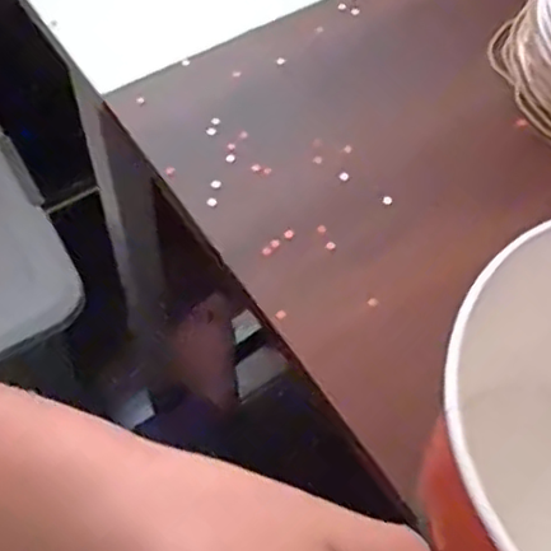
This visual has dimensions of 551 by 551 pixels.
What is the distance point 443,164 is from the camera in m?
0.467

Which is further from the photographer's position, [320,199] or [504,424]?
[320,199]

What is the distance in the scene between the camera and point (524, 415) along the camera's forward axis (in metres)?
0.348

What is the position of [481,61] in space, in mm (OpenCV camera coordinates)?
(139, -144, 513)

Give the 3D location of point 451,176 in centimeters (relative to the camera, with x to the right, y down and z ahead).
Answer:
(10.6, -6.0, 46.2)

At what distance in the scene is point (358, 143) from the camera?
1.551ft

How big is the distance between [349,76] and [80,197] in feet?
1.553

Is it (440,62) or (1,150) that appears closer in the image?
(440,62)

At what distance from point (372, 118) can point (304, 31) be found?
0.088 m

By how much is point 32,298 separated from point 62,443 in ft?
2.356

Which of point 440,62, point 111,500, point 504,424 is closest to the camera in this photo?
point 111,500

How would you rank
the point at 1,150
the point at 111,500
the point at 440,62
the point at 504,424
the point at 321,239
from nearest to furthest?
the point at 111,500, the point at 504,424, the point at 321,239, the point at 440,62, the point at 1,150

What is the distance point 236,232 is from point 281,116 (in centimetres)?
9.1

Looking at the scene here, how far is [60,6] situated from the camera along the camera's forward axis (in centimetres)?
59.7

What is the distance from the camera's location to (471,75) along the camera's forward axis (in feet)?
1.660

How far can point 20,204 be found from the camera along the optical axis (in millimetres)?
871

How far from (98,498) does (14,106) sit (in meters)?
0.685

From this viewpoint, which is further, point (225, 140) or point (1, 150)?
point (1, 150)

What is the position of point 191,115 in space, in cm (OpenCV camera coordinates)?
(-5.2, -9.9, 46.9)

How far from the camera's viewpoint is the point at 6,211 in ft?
2.848

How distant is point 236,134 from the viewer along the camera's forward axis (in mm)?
467

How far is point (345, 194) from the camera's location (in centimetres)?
45.1

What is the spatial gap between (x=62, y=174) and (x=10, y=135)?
0.072 meters
